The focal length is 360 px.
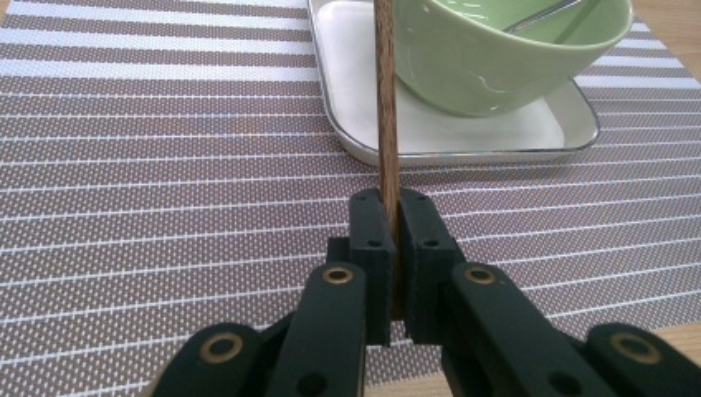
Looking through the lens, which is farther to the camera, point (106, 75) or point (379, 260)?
point (106, 75)

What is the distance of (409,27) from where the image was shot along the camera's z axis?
15.7 cm

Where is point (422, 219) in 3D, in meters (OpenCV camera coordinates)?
(0.018, 0.005, 0.089)

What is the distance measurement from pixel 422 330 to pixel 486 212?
0.355 feet

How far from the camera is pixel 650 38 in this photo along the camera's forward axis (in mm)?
294

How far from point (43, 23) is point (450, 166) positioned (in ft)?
0.733

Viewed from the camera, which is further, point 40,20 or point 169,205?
point 40,20

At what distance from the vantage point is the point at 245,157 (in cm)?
16.6

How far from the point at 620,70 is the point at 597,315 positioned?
20.0 centimetres

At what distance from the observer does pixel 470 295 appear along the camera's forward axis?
67 mm

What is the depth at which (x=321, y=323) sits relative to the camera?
5.9cm

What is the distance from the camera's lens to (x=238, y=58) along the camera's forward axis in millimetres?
197

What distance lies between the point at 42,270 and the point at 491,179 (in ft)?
0.643

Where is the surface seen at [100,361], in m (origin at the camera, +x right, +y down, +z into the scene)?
(-0.082, 0.053, 0.117)

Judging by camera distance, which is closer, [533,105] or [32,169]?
[32,169]

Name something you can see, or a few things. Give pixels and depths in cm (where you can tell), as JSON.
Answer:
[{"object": "green bowl", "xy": [496, 57], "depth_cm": 14.2}, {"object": "white tray", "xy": [463, 138], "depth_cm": 19.4}, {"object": "chopstick", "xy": [384, 100]}]

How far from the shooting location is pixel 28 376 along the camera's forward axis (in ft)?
0.367

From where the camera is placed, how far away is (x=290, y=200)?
0.521 feet
